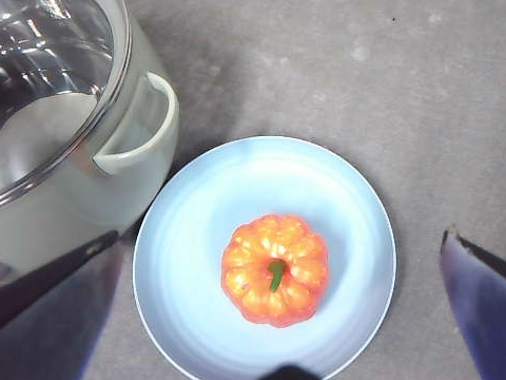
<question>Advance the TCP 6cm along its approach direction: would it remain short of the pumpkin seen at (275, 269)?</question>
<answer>yes</answer>
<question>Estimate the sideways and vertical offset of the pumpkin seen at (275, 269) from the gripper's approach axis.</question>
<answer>0.4cm to the left and 11.9cm down</answer>
